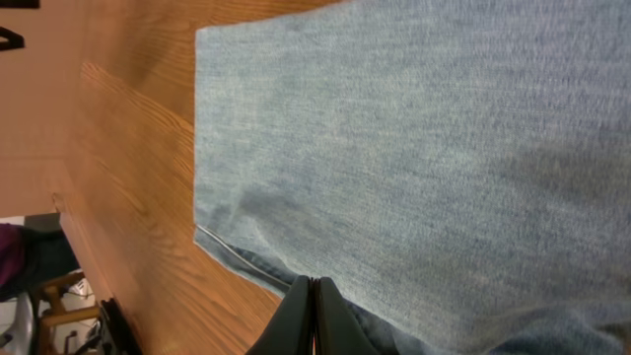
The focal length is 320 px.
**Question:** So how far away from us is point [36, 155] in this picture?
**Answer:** 760mm

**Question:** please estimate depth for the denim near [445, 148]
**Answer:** 205mm

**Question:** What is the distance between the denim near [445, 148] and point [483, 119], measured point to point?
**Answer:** 28mm

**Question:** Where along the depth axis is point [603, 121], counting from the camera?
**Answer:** 160mm

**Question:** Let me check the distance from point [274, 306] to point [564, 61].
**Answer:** 288mm

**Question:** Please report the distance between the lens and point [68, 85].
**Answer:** 741mm

